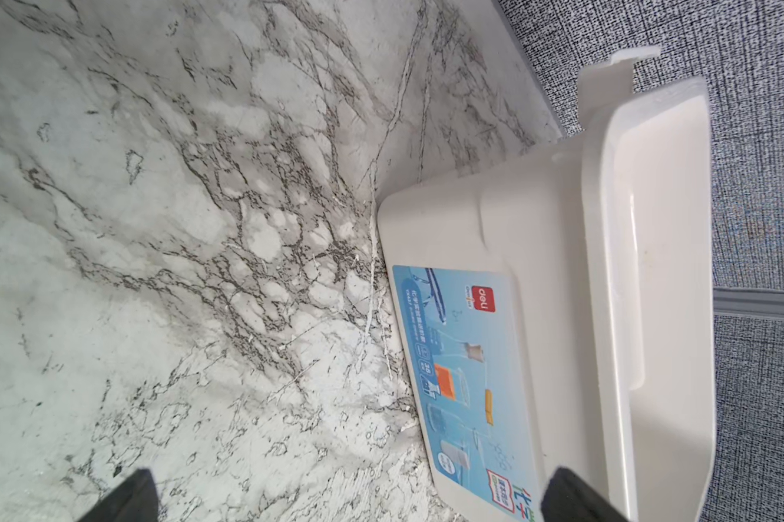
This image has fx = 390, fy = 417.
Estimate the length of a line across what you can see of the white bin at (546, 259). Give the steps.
True size ≈ 26.4 cm
Opposite edges: (405, 347), (711, 298)
Size in pixels = sqrt((711 - 405)^2 + (347 - 298)^2) = 310 px
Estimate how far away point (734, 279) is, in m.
0.739
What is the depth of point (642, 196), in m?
0.341
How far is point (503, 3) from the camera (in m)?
0.458
